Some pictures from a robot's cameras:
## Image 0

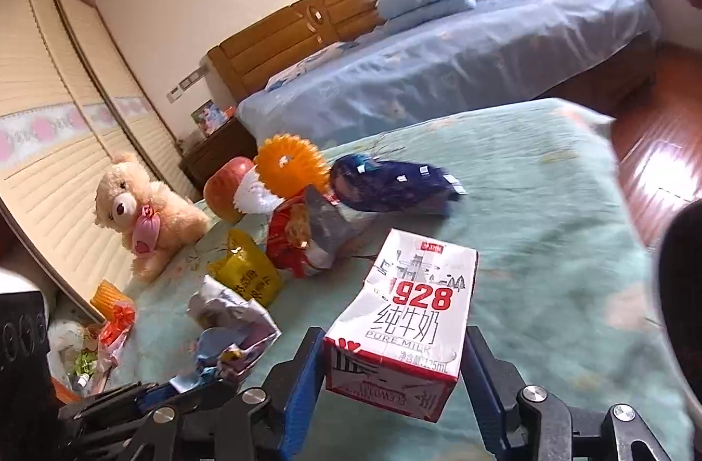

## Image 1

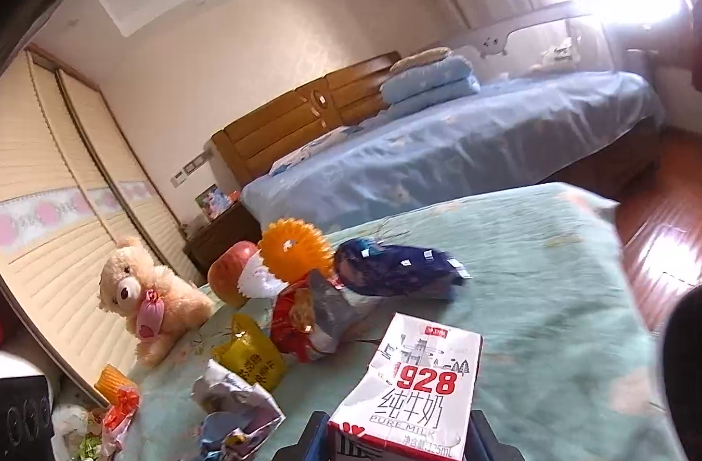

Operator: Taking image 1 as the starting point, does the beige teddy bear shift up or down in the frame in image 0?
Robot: up
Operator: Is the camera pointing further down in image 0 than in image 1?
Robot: yes
